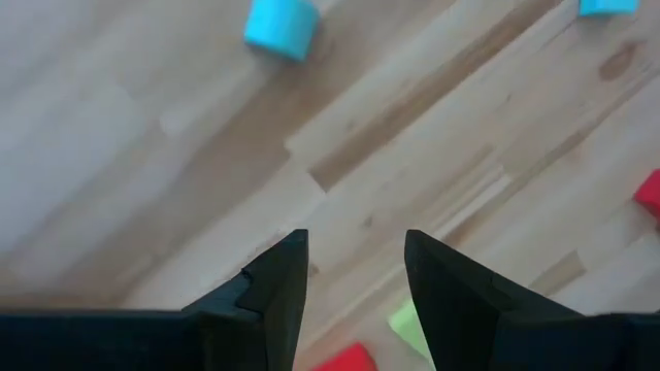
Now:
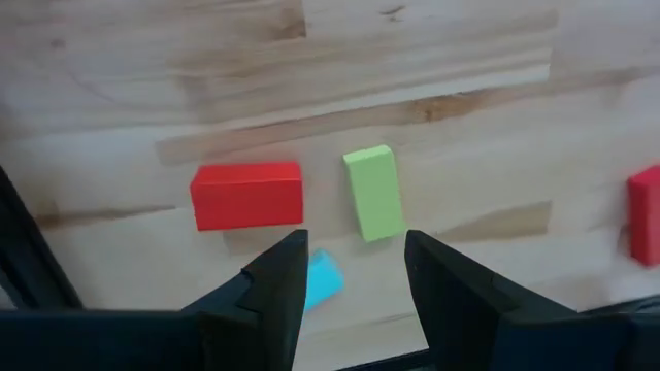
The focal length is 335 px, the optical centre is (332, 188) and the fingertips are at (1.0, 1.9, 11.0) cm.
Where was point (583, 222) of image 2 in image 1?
[615, 245]
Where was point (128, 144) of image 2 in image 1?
out of view
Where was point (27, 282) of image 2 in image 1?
out of view
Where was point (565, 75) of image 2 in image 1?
[523, 173]
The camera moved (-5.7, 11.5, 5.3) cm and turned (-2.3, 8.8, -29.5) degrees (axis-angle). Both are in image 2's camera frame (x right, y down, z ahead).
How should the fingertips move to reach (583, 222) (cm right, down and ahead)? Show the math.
Match in image 1: (615, 245)
Lens distortion: small
Corrected for the turn = (615, 245) rotated by (2.3, -8.8, 29.5) degrees = (483, 332)
Shift in y = 332 - 222 = 110 px
Pixels from centre = 332 - 188 = 144 px
Depth = (focal length * move down - pixels from centre * move ahead) / shift = (335 * 11.5 - 144 * 5.3) / 110 = (3852.5 - 763.2) / 110 = 3089.3 / 110 = 28.1 cm
Right of the camera: about 21.3 cm
Down from the camera: about 2.8 cm
From the fingertips = (right, down, depth) - fingertips = (21.3, 2.8, 28.1) - (1.0, 1.9, 11.0) = (20.3, 0.9, 17.1) cm
Is that point where the fingertips would close? no
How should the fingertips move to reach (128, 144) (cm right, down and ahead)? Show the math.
Match in image 1: out of view, so can't triangulate
Estimated depth: about 19.2 cm
Right of the camera = (x - centre x) * depth / focal length = (128 - 332) * 19.2 / 335 = -11.7 cm
Down from the camera = (y - centre y) * depth / focal length = (144 - 188) * 19.2 / 335 = -2.5 cm
From the fingertips = (right, down, depth) - fingertips = (-11.7, -2.5, 19.2) - (1.0, 1.9, 11.0) = (-12.7, -4.4, 8.2) cm
Is that point where the fingertips would close? no
